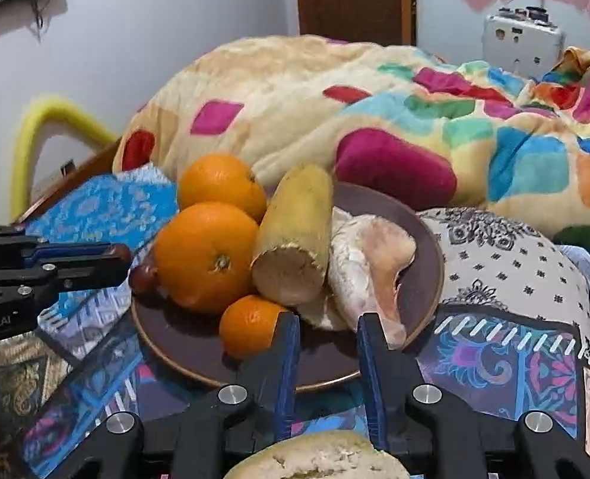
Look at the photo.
1. How much extra distance from the camera does point (510, 105) have compared with point (465, 268)? Answer in a sentence.
The extra depth of point (510, 105) over point (465, 268) is 460 millimeters.
2. How much extra distance from the camera does point (475, 73) have compared with point (209, 430)? Answer in a sentence.
The extra depth of point (475, 73) over point (209, 430) is 743 millimeters.
3. How much extra distance from the camera does point (293, 24) have compared with point (270, 283)? Answer in a sentence.
The extra depth of point (293, 24) over point (270, 283) is 2328 millimeters.
4. Point (171, 322) — depth? Answer in a sentence.
Point (171, 322) has a depth from the camera of 202 millimeters.
5. What's the distance between point (465, 268) and point (510, 105)? Answer in a sentence.
The Euclidean distance from point (465, 268) to point (510, 105) measures 671 millimeters.
6. what's the real distance point (475, 73) to point (293, 24)
Answer in a sentence.
In the real scene, point (475, 73) and point (293, 24) are separated by 2141 millimeters, point to point.
7. Say how far point (209, 430) is from point (171, 322). Answer in a sentence.
As the crow flies, point (209, 430) to point (171, 322) is 145 millimeters.
